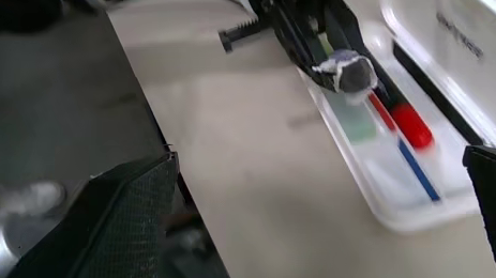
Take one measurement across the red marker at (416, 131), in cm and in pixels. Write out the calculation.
True size ≈ 3.7 cm
Edge pixels: (398, 104), (427, 148)
Size in pixels = √((427 - 398)² + (148 - 104)²) = 53 px
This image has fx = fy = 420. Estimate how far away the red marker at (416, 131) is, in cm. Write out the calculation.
Distance from the camera = focal length · true size / size in pixels = 420 · 3.7 / 53 = 29.3 cm
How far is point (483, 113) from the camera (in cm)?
28.9
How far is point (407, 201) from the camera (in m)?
0.248
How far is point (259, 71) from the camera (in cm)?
34.9
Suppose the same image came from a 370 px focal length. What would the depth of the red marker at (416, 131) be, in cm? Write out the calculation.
Distance from the camera = focal length · true size / size in pixels = 370 · 3.7 / 53 = 25.8 cm
